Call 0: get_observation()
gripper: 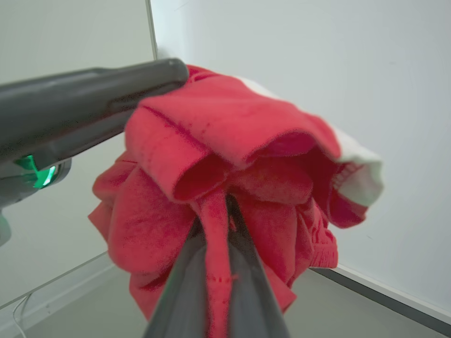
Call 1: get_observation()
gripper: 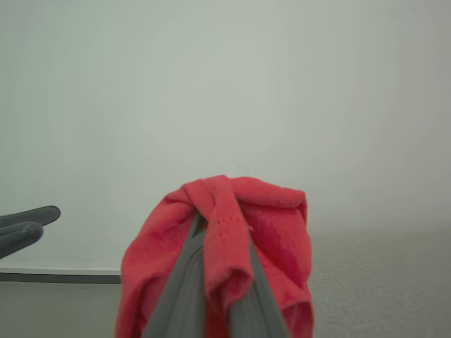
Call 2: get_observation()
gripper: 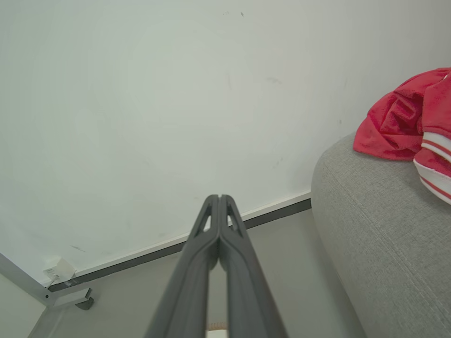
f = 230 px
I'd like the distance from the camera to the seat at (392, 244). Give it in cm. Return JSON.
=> {"answer_cm": 22.9}
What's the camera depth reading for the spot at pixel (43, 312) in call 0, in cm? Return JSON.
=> {"answer_cm": 58.6}
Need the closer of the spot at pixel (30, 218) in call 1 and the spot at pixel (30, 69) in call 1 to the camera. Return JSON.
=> {"answer": "spot at pixel (30, 218) in call 1"}
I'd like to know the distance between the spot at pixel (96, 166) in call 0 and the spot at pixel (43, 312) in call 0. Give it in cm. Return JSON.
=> {"answer_cm": 43.7}
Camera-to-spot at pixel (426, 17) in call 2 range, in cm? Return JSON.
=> {"answer_cm": 51.3}
